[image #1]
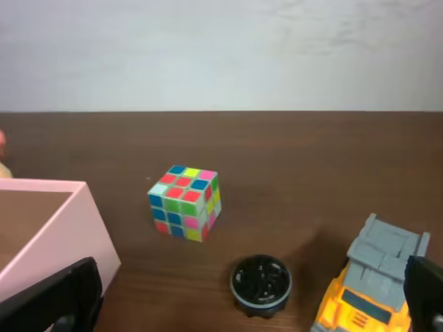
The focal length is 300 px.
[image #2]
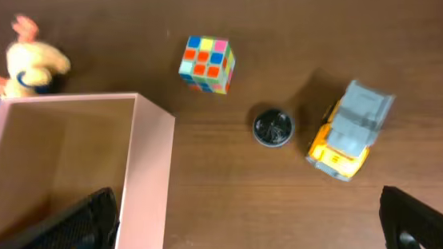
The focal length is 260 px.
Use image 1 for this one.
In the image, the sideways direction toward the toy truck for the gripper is right.
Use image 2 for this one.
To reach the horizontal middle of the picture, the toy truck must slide left.
